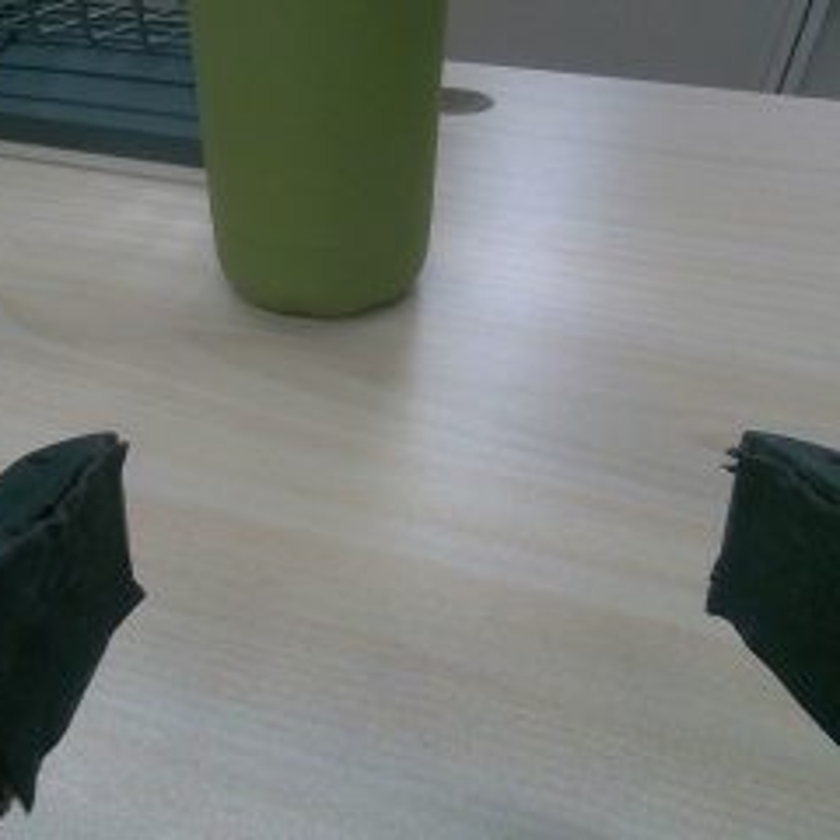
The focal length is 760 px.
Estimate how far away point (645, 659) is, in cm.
14.5
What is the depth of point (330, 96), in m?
0.192
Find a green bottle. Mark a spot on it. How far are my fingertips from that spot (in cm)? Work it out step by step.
Where the fingertips would meet: pixel (412, 464), depth ≈ 11.2 cm
Green bottle: pixel (313, 68), depth ≈ 18.8 cm
Ahead = object depth - fingertip depth = 18.8 - 11.2 = 7.6 cm
Right of the fingertips ≈ -1.9 cm
Down from the fingertips ≈ -9.4 cm
Total distance = sqrt(ahead^2 + right^2 + down^2) = sqrt(7.6^2 + (-1.9)^2 + (-9.4)^2) = 12.2 cm
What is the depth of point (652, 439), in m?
0.196
